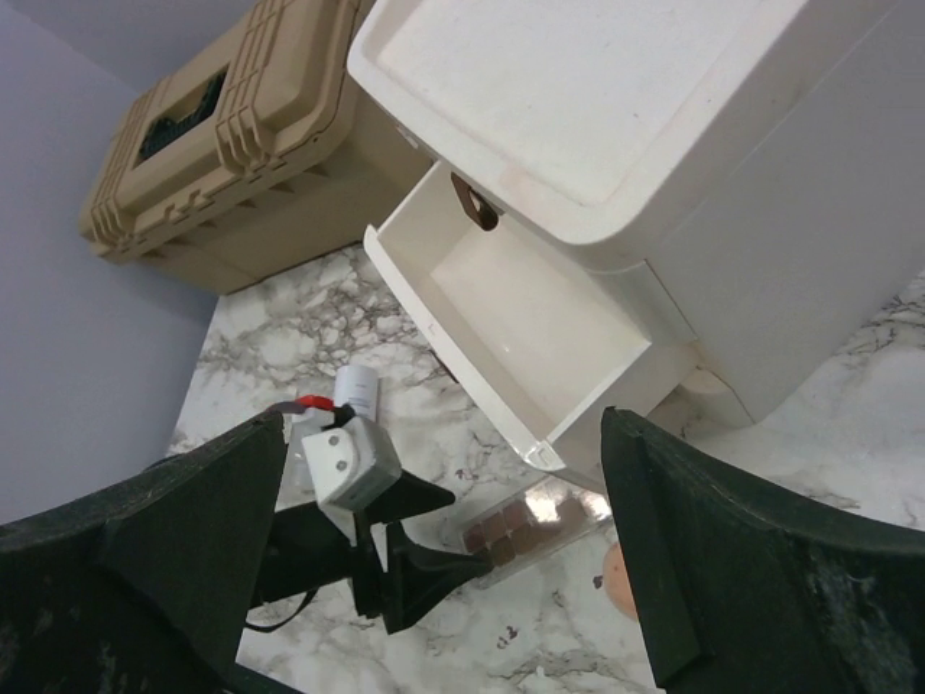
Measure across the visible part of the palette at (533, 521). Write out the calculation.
Real span ≈ 5.1 cm
Edge pixels: (520, 493), (548, 553)
Span in pixels = √((548 − 520)² + (553 − 493)²) = 66 px
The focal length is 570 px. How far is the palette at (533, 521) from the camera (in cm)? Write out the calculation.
Depth = focal length × real span / span in pixels = 570 × 5.1 / 66 = 44.0 cm
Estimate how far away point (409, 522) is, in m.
0.515
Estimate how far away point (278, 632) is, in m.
0.556
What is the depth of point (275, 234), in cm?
69.8
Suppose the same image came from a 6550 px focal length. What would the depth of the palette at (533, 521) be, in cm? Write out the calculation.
Depth = focal length × real span / span in pixels = 6550 × 5.1 / 66 = 506.1 cm
